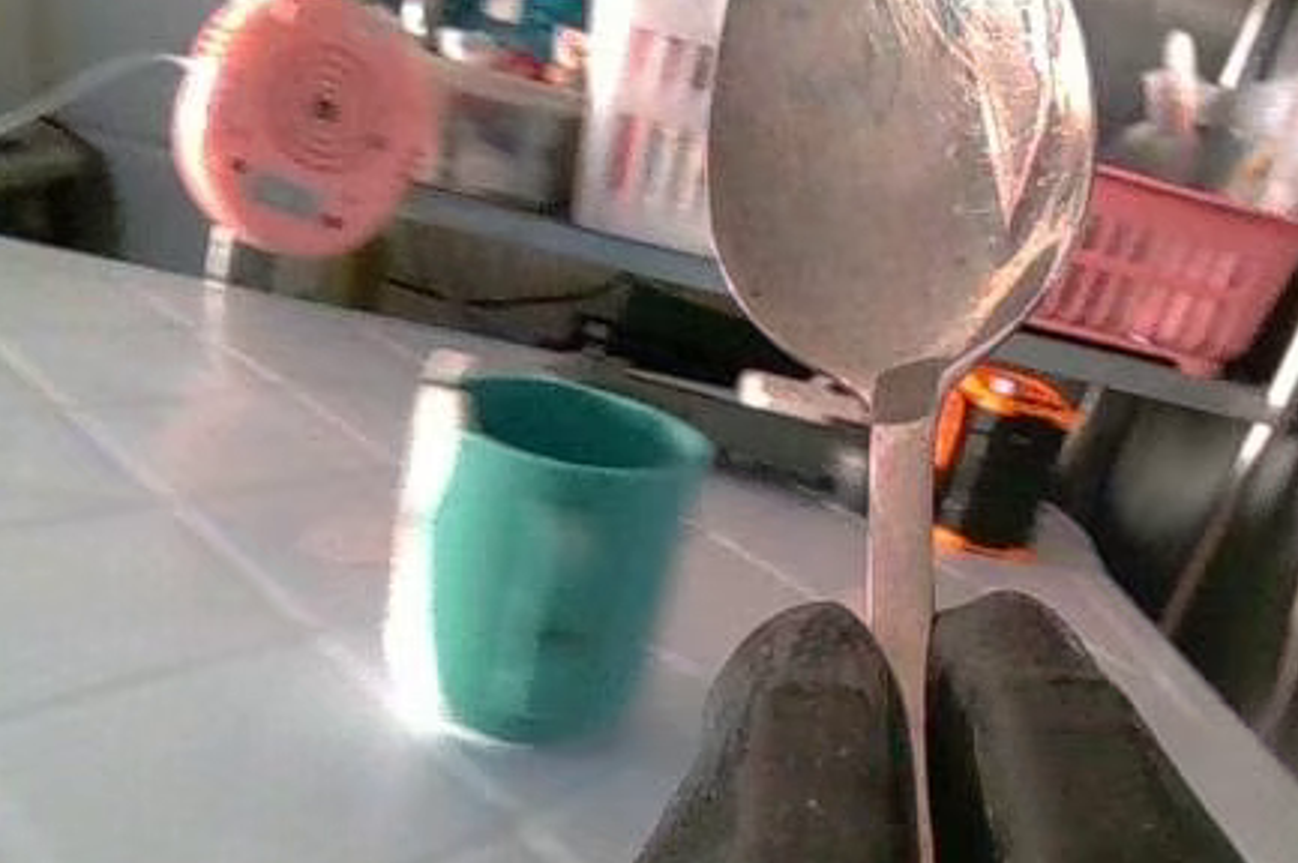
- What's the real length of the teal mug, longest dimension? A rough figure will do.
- 11 cm
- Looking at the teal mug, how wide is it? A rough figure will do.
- 8 cm
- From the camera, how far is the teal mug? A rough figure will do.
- 32 cm
